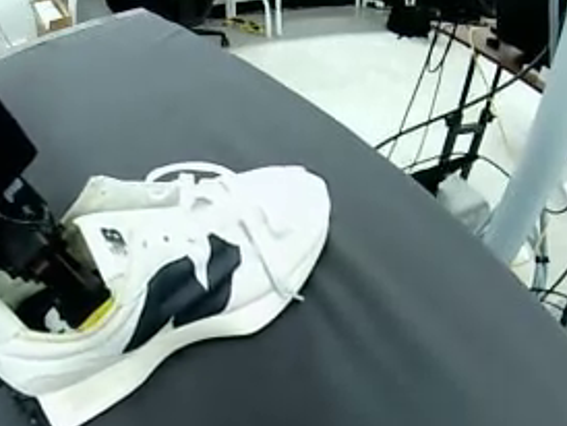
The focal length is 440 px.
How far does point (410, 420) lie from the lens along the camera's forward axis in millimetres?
265

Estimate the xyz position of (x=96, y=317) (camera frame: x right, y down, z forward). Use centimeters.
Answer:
(-10.4, 5.5, 22.2)

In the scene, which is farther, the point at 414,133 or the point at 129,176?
the point at 414,133

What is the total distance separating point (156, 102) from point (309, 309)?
395mm

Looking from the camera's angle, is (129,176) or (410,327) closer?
(410,327)

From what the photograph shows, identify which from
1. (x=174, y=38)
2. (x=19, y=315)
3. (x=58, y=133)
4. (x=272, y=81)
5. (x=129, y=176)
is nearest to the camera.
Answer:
(x=19, y=315)

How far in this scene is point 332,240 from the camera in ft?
1.271

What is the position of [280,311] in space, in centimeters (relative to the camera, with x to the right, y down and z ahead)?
(-0.2, 7.2, 31.7)

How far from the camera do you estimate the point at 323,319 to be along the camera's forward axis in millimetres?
323

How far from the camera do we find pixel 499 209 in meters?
0.854

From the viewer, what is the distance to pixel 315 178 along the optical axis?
0.363 metres

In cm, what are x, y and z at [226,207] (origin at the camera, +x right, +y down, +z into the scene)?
(-3.8, -0.4, 29.2)

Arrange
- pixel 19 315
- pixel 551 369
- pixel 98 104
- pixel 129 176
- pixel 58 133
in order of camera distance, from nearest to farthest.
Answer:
pixel 19 315
pixel 551 369
pixel 129 176
pixel 58 133
pixel 98 104

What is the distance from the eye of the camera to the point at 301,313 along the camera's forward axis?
0.326 meters

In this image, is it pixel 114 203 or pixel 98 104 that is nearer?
pixel 114 203

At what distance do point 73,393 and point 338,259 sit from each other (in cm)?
23.6

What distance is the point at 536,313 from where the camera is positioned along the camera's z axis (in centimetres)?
34.5

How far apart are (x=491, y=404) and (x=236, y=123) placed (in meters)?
0.416

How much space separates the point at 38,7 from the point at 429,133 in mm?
2529

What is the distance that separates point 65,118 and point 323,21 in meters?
3.362

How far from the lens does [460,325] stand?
12.92 inches

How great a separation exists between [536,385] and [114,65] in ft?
2.500

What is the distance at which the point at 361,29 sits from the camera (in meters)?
3.407
